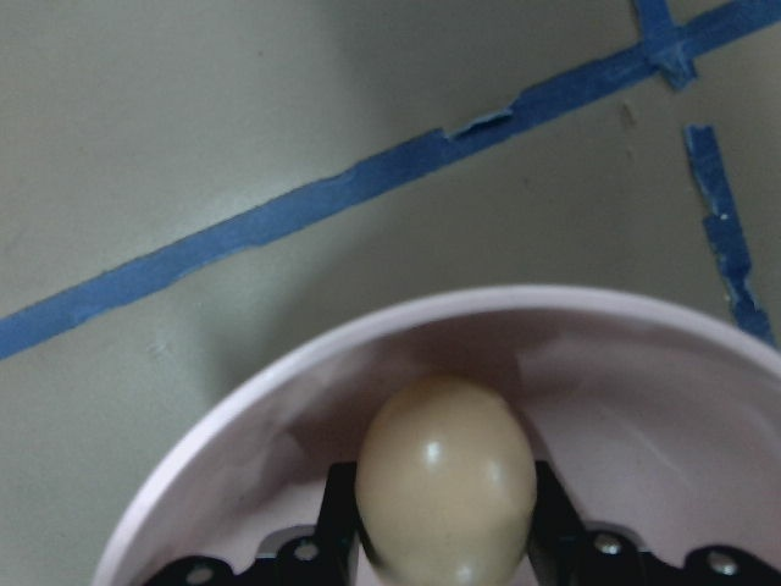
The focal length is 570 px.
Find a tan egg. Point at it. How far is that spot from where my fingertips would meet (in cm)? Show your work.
Where the fingertips would meet: pixel (437, 498), depth ≈ 16.0 cm
Tan egg: pixel (446, 469), depth ≈ 12.6 cm
Forward = object depth − fingertip depth = 12.6 − 16.0 = -3.4 cm
Right of the fingertips ≈ -0.1 cm
Down from the fingertips ≈ -1.9 cm
Distance = √(forward² + right² + down²) = √((-3.4)² + (-0.1)² + (-1.9)²) = 3.9 cm
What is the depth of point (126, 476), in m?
0.160
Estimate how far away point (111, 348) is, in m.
0.154
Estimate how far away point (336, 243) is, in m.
0.152
